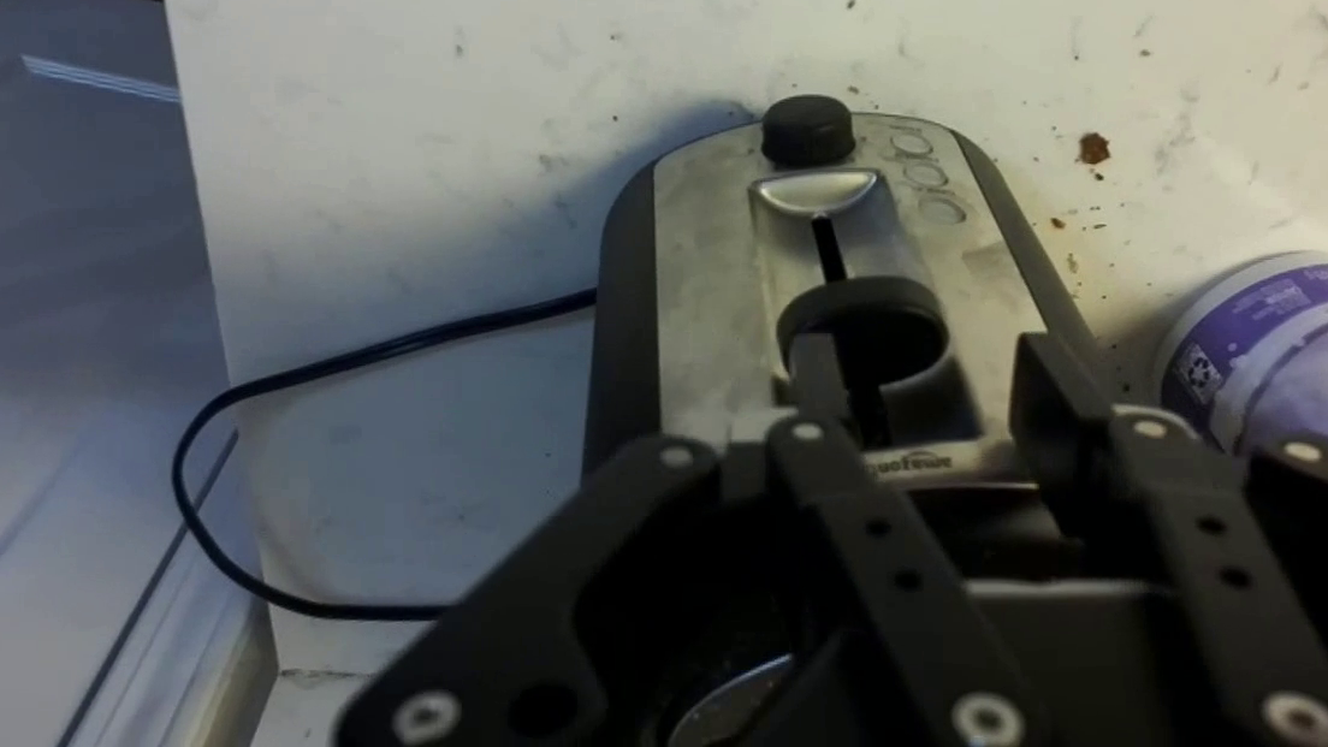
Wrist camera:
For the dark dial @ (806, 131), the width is 2.7cm.
